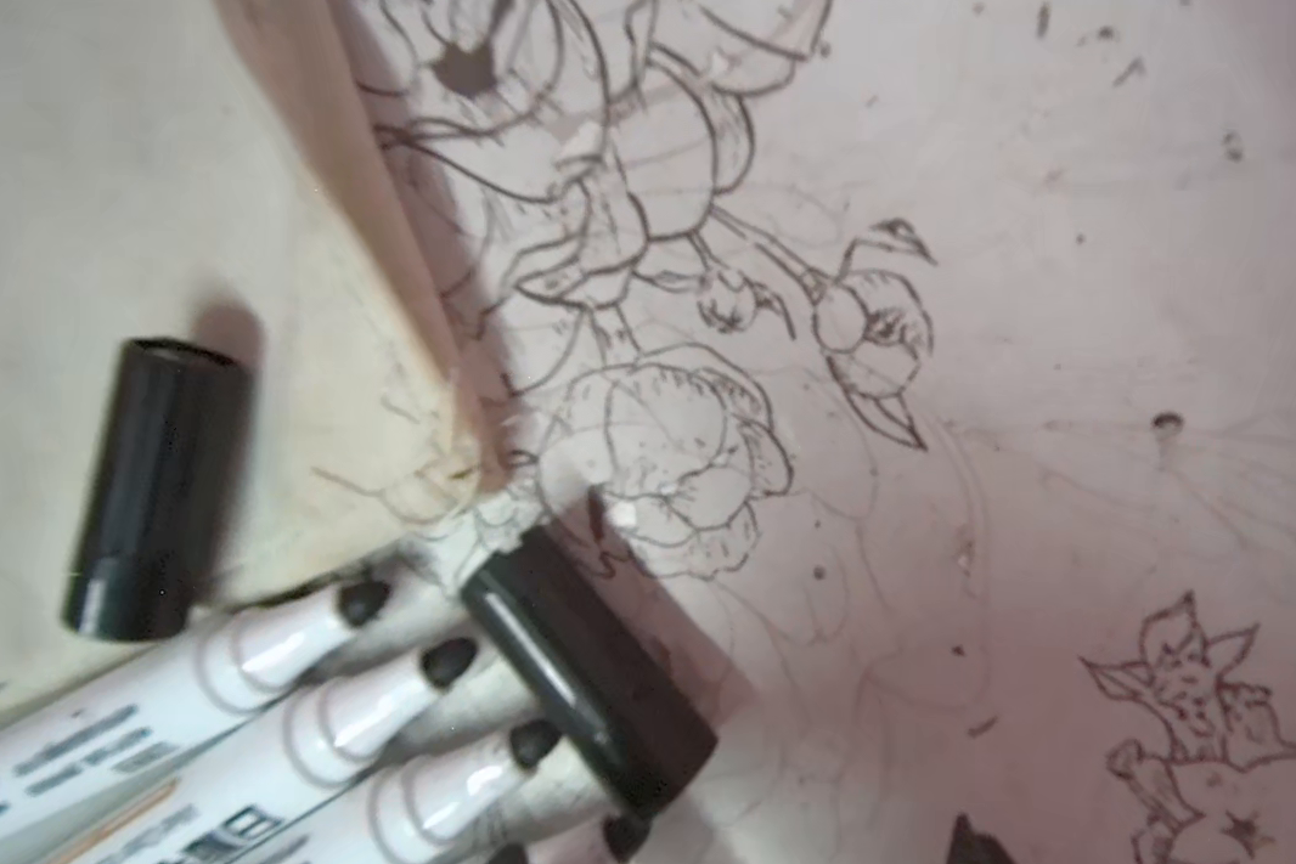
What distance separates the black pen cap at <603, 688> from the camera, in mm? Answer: 98 mm
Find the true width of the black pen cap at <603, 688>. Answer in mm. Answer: 13 mm
